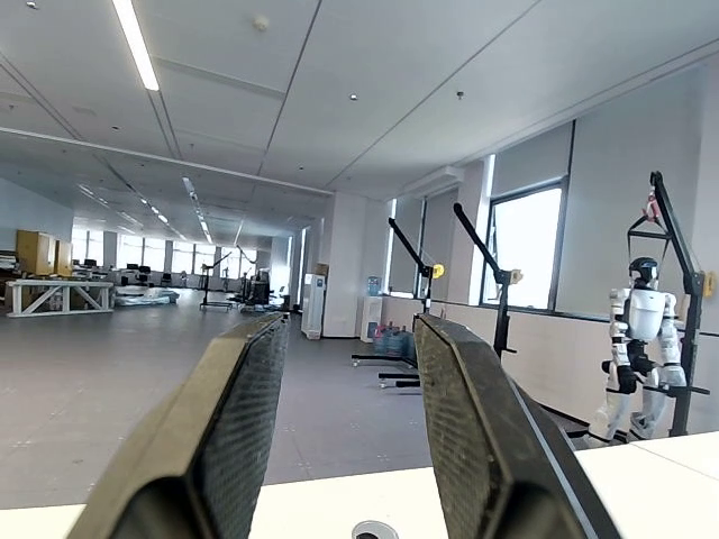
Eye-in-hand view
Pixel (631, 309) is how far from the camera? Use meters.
1.794 meters
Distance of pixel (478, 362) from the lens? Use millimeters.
69 millimeters
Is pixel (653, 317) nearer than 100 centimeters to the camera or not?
no
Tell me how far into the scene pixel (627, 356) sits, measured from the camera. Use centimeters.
179.8 centimeters
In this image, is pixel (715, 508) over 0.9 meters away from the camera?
no
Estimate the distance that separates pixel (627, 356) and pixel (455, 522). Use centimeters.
223.4 centimeters
